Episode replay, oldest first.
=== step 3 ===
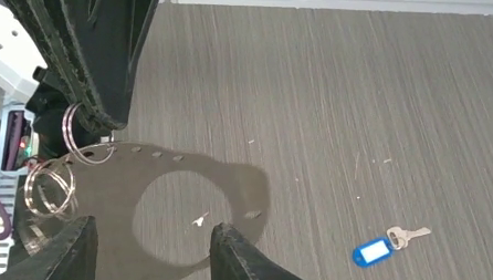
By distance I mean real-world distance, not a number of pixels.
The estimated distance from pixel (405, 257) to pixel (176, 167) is 0.270 meters.
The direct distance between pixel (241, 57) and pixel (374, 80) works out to 0.177 meters.
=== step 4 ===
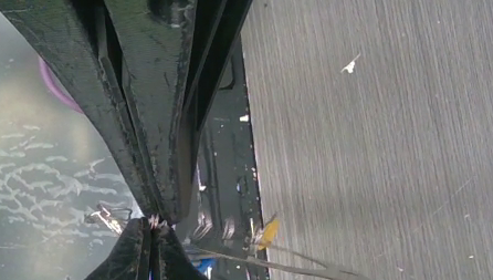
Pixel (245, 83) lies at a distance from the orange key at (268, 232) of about 0.151 meters.
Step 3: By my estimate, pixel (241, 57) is 0.646 meters from the camera.
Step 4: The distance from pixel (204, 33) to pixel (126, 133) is 0.032 meters.
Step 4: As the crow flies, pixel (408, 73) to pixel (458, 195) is 0.116 meters.
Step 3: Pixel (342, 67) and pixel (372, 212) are 0.203 meters apart.
